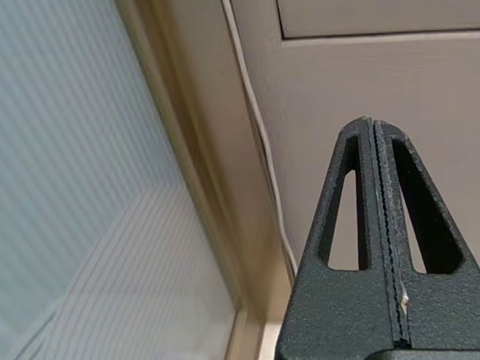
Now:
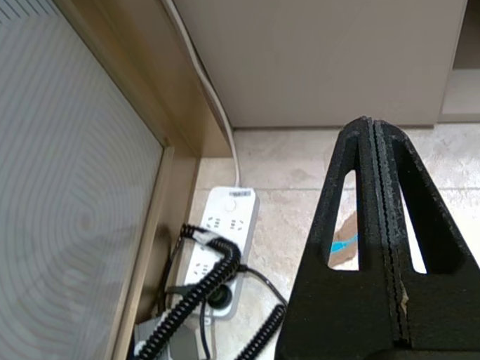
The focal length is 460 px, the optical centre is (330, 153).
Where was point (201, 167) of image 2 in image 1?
[266, 332]
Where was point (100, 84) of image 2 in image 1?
[201, 244]
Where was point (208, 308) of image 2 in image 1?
out of view
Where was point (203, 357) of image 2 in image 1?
out of view
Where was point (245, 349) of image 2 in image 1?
out of view
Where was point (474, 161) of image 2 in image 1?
out of view
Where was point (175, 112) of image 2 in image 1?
[252, 274]
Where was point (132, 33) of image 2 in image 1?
[233, 198]
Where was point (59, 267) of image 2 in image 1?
out of view
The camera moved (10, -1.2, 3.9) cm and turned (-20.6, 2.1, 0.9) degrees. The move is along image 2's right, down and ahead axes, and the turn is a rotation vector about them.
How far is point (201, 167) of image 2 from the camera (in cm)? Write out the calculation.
In image 1: (266, 332)
Lens distortion: small
Corrected for the turn = (266, 332) rotated by (20.6, -2.1, -0.9) degrees = (255, 160)
Disparity in x = 255 − 201 = 54 px
Pixels from centre = 255 − 330 = -75 px
Depth = (focal length × move right − pixels from centre × move ahead) / disparity = (460 × 10 − (-75) × 3.9) / 54 = (4600 − (-292.5)) / 54 = 4892.5 / 54 = 90.6 cm
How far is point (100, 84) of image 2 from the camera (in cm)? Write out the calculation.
In image 1: (201, 244)
Lens distortion: small
Corrected for the turn = (201, 244) rotated by (20.6, -2.1, -0.9) degrees = (184, 79)
Disparity in x = 184 − 100 = 84 px
Pixels from centre = 184 − 330 = -146 px
Depth = (focal length × move right − pixels from centre × move ahead) / disparity = (460 × 10 − (-146) × 3.9) / 84 = (4600 − (-569.4)) / 84 = 5169.4 / 84 = 61.5 cm
